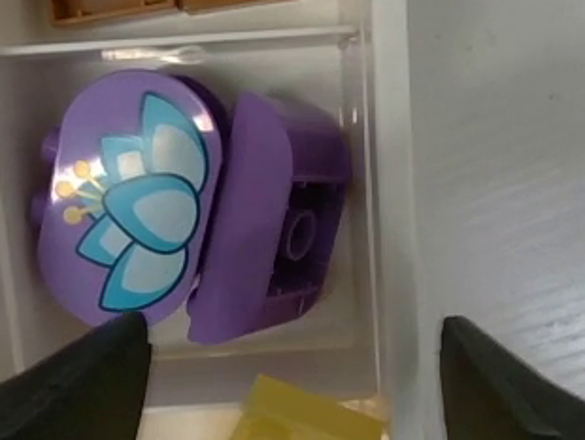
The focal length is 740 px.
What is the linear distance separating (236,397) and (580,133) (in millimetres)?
121

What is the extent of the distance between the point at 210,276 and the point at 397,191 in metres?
0.05

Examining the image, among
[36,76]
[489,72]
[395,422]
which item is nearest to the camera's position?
[395,422]

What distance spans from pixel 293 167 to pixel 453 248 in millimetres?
69

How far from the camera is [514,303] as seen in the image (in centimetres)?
21.8

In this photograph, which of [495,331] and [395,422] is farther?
[495,331]

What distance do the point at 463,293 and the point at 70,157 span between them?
117mm

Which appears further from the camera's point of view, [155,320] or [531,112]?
[531,112]

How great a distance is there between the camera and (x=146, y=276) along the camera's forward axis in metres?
0.18

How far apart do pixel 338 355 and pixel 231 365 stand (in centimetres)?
3.0

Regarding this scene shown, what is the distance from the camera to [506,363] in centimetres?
11.3

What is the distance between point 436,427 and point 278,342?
56 millimetres

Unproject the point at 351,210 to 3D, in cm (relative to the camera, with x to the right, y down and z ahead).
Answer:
(1.7, -0.3, 20.8)

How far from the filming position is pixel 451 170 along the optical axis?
21.2 cm

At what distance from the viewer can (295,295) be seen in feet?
0.62

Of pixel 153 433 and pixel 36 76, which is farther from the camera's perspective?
pixel 153 433

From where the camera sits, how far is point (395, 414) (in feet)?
0.53

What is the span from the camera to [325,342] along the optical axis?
21.6cm

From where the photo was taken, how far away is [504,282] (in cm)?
21.7

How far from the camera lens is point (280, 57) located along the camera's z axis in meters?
0.20

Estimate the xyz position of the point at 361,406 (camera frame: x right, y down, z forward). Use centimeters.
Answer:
(1.7, 4.5, 17.5)

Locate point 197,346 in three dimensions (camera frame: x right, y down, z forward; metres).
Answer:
(-0.027, 0.037, 0.215)

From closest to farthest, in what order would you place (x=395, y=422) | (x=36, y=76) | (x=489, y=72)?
(x=395, y=422)
(x=36, y=76)
(x=489, y=72)
